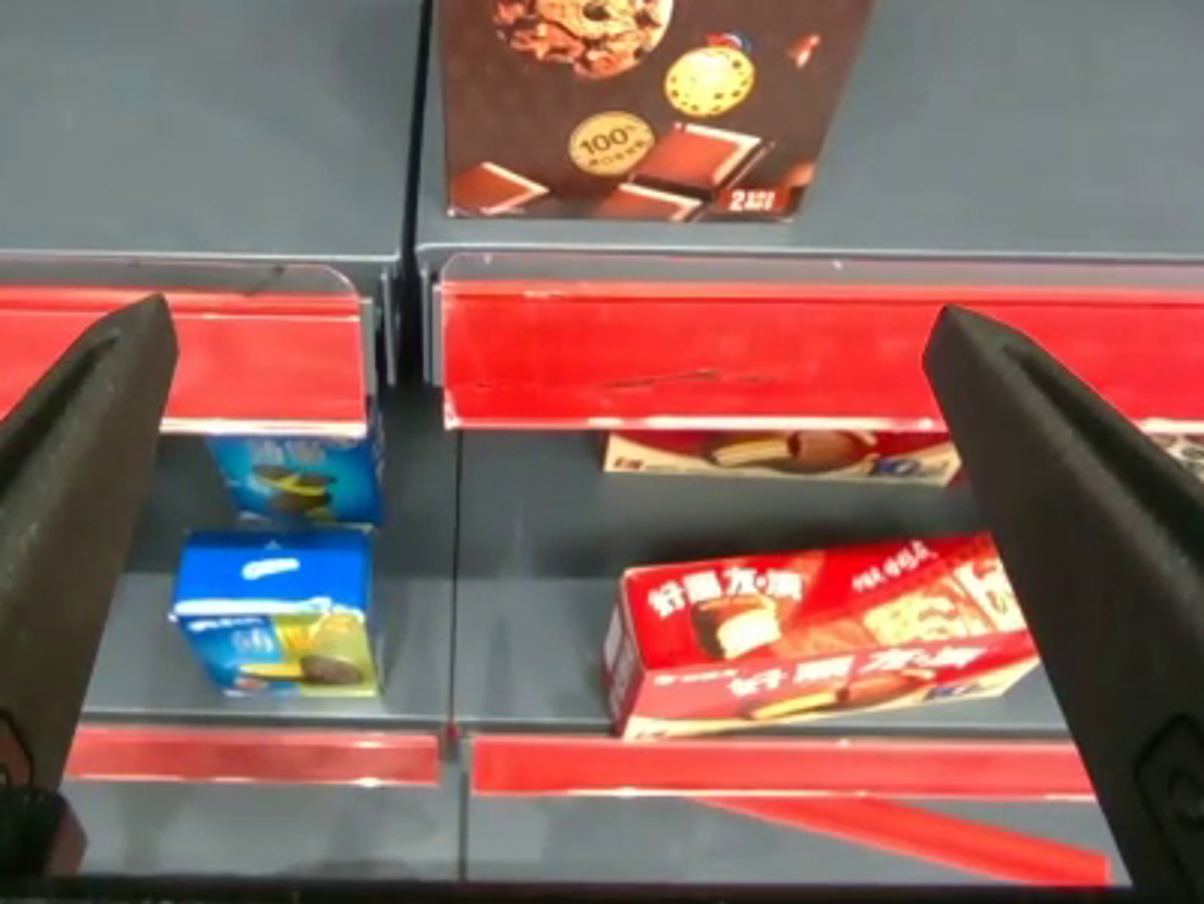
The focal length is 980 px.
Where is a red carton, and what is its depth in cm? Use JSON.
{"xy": [824, 635], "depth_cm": 49.3}
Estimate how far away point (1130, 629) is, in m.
0.09
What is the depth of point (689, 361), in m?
0.25
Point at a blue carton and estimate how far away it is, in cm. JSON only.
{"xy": [277, 611], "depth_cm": 48.6}
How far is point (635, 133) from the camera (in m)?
0.23
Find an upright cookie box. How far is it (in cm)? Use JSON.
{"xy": [683, 19], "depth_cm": 20.6}
